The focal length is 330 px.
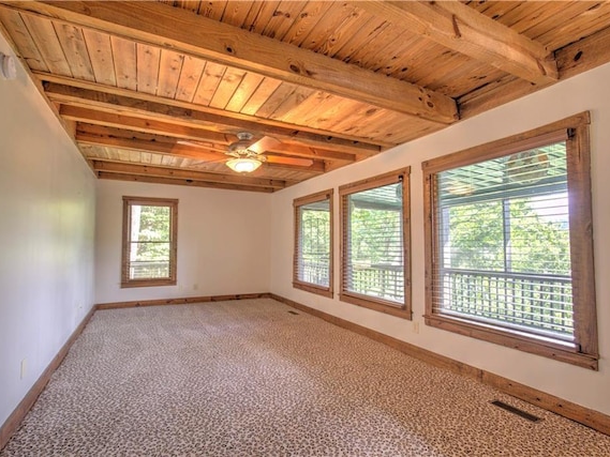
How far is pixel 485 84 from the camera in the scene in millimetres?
2833

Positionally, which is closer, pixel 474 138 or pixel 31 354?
pixel 31 354

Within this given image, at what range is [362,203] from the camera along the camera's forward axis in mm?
4656

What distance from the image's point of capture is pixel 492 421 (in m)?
2.28

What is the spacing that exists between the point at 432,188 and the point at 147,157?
3898 mm

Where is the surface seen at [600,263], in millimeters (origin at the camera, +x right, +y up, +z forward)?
(1931, -231, 2199)

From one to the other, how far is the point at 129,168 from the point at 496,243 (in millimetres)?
5313

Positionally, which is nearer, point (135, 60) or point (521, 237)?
point (135, 60)

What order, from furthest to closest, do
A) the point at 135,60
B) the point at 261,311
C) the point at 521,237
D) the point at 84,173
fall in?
the point at 261,311, the point at 84,173, the point at 521,237, the point at 135,60

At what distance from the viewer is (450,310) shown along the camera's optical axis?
3.30 m

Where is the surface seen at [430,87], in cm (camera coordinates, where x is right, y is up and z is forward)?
(109, 123, 289)

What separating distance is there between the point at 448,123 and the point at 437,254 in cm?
129

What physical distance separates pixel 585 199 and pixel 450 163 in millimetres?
1185

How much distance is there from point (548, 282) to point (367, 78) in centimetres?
205

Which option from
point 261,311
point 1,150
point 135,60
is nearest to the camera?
point 1,150

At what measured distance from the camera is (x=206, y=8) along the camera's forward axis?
1.83m

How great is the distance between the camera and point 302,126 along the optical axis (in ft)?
11.4

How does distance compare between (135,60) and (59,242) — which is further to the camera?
(59,242)

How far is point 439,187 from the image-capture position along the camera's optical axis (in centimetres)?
344

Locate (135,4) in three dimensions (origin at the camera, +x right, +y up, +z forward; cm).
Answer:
(-91, 120, 174)

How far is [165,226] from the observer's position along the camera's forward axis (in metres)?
6.38

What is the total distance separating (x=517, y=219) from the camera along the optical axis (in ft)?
8.90

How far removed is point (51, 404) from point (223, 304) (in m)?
4.03
